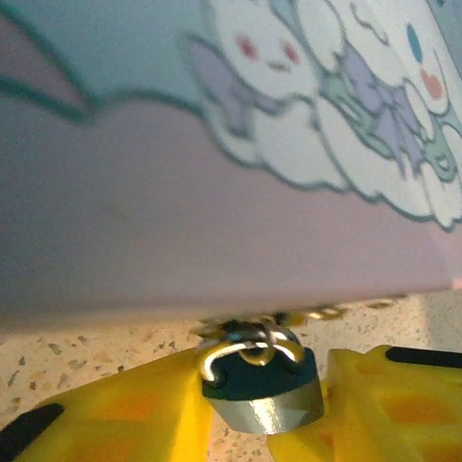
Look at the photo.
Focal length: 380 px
1. Give me the fingertip distance to the padlock. Answer in inches. Answer in a sentence.
The fingertips are 0.7 in from the padlock.
